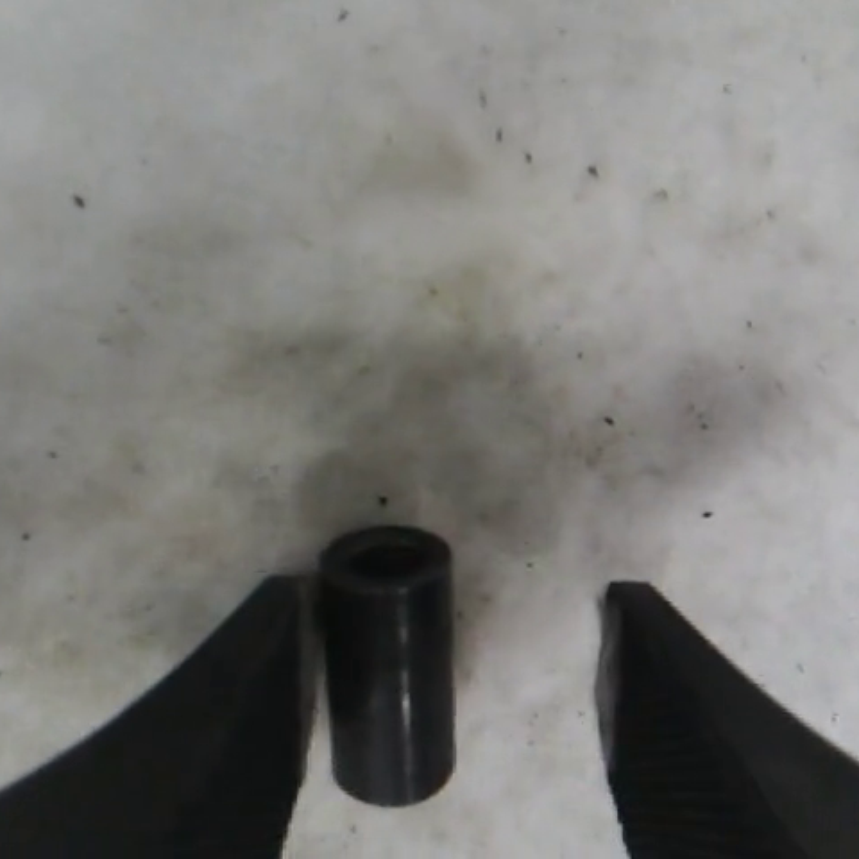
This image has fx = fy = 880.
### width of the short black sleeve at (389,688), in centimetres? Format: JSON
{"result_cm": 1.6}

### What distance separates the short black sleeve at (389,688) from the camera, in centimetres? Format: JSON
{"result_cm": 11.2}

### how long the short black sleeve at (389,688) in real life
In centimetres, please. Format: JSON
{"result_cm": 3.6}

